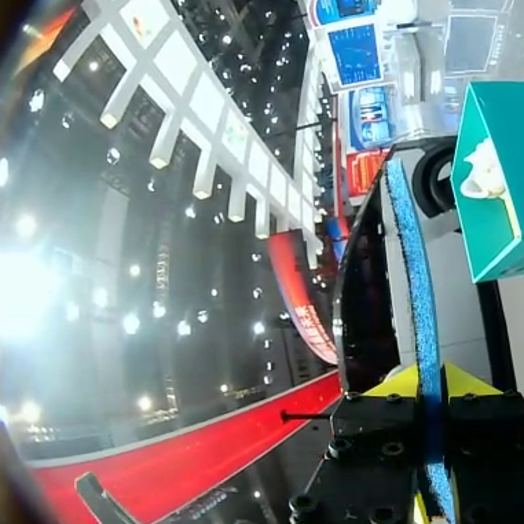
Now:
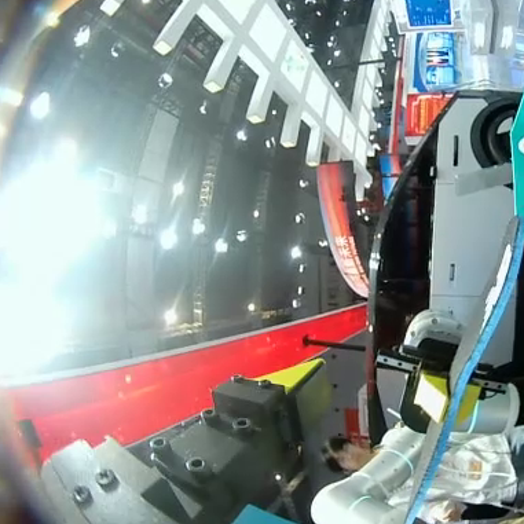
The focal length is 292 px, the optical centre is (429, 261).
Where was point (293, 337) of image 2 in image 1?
[271, 414]
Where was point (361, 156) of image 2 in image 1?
[308, 222]
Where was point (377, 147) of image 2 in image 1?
[323, 212]
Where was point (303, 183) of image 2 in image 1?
[256, 257]
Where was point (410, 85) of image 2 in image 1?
[348, 145]
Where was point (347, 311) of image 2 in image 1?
[319, 381]
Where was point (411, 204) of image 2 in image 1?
[365, 264]
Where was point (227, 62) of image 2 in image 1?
[170, 136]
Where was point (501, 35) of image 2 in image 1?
[430, 81]
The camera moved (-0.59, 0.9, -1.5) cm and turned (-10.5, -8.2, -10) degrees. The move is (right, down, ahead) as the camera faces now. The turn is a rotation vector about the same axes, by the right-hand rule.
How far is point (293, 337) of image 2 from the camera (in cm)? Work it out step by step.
Same point in image 1: (271, 414)
Lens distortion: too large to triangulate
Depth: about 613.3 cm
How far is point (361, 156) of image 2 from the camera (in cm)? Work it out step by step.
Same point in image 1: (308, 222)
Lens distortion: too large to triangulate
Depth: about 733.9 cm
